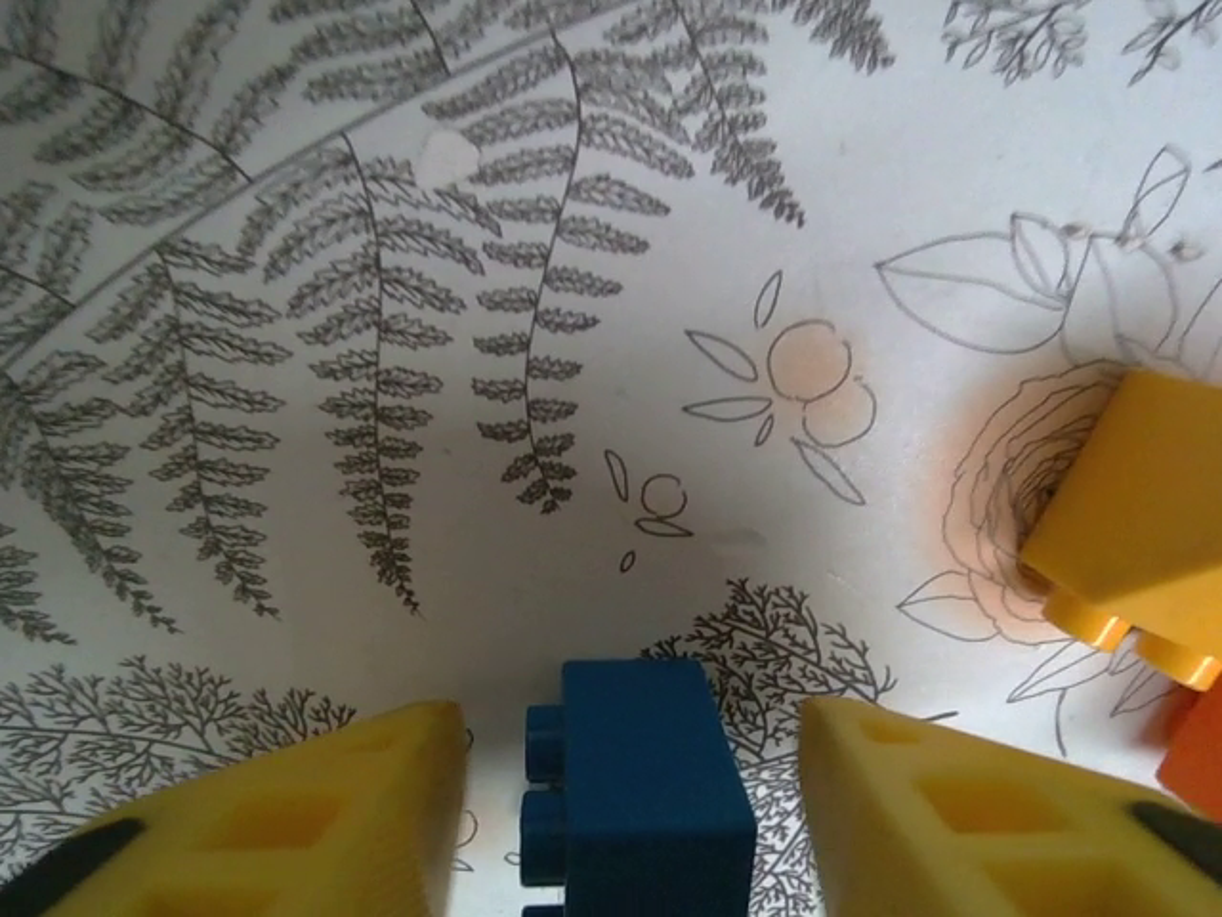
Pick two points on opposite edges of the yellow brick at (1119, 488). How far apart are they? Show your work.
True span ≈ 3.3 cm
Edge pixels: (1119, 384), (1119, 644)
Span in the image = 644 − 384 = 260 px
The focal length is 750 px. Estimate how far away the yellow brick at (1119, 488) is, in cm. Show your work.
Depth = focal length × true span / span in the image = 750 × 3.3 / 260 = 9.5 cm
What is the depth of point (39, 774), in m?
0.098
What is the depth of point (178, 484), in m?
0.089
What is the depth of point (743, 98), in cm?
8.3
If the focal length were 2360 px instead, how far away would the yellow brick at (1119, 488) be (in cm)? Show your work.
Depth = focal length × true span / span in the image = 2360 × 3.3 / 260 = 30.0 cm
